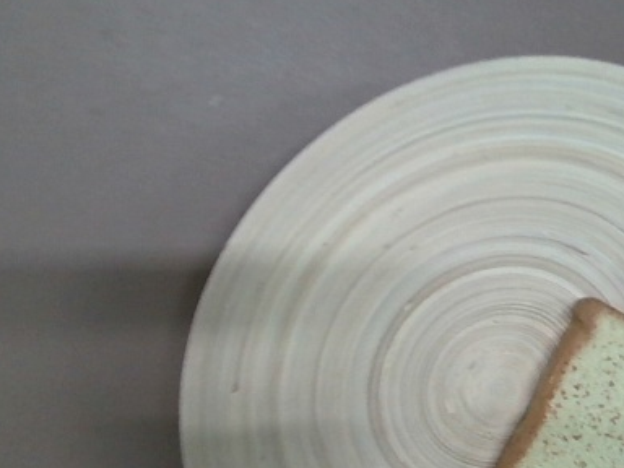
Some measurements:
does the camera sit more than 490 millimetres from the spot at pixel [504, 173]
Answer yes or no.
No.
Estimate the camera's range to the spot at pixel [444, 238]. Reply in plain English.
About 281 millimetres from the camera.
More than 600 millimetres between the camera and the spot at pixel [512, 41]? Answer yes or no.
No.
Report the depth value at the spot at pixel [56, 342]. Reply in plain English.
The depth is 286 millimetres.
